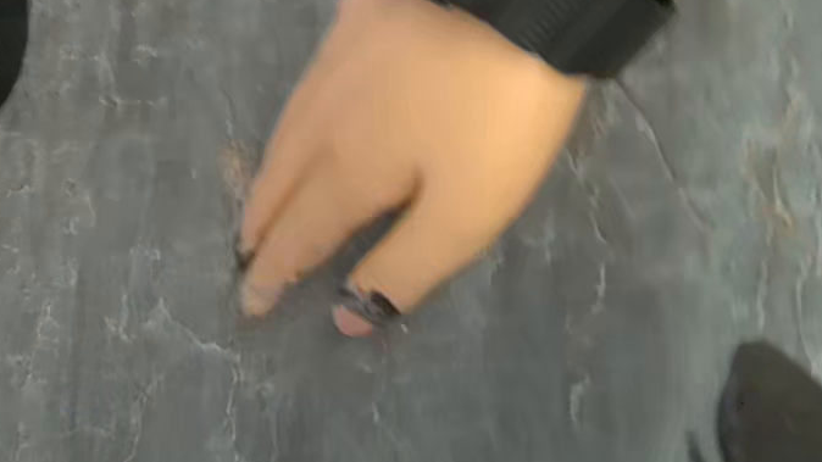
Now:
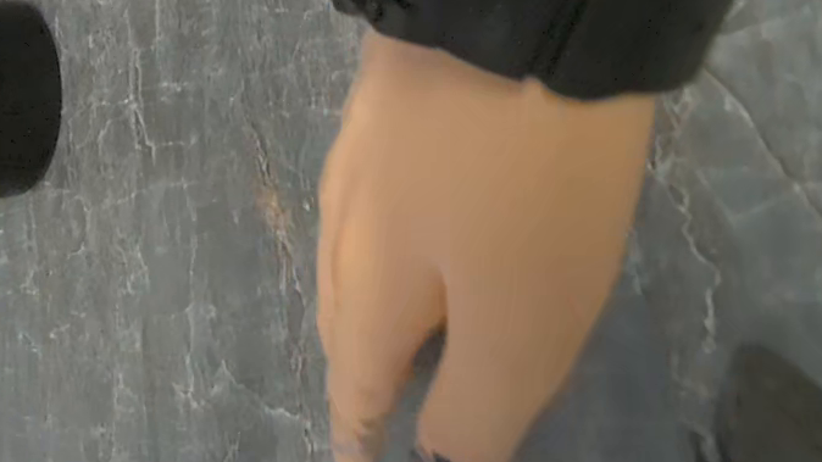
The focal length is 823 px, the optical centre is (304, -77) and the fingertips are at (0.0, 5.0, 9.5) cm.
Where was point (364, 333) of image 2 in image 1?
[337, 204]
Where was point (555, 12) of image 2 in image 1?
[568, 18]
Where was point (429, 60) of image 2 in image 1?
[470, 32]
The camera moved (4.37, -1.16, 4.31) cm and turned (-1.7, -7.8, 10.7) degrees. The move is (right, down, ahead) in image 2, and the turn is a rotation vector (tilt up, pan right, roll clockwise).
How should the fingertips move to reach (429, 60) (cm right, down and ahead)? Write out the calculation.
Match in image 1: (470, 32)
Lens distortion: small
With the camera's turn undone = (470, 32) rotated by (1.7, 7.8, -10.7) degrees = (605, -33)
Shift in x = 605 − 429 = 176 px
Pixels from centre = 605 − 304 = 301 px
Depth = (focal length × move right − pixels from centre × move ahead) ÷ shift = (823 × 4.37 − 301 × 4.31) ÷ 176 = (3596.51 − 1297.31) ÷ 176 = 2299.2 ÷ 176 = 13.1 cm
Right of the camera ≈ 2.0 cm
Down from the camera ≈ 2.0 cm
Offset = (right, down, depth) − fingertips = (2.0, 2.0, 13.1) − (0.0, 5.0, 9.5) = (2.0, -3.0, 3.6) cm
Between the fingers? no
